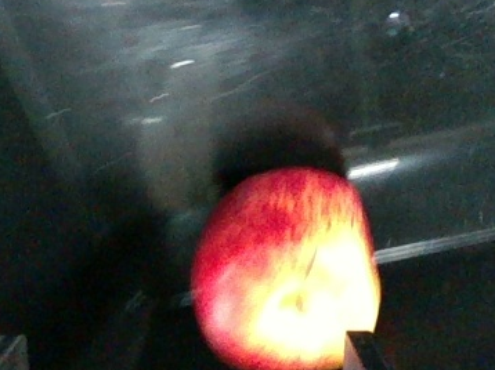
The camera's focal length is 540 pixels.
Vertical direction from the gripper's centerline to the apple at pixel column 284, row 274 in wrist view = Up
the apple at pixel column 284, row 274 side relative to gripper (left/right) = Right
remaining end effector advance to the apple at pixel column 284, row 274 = 3.0 cm
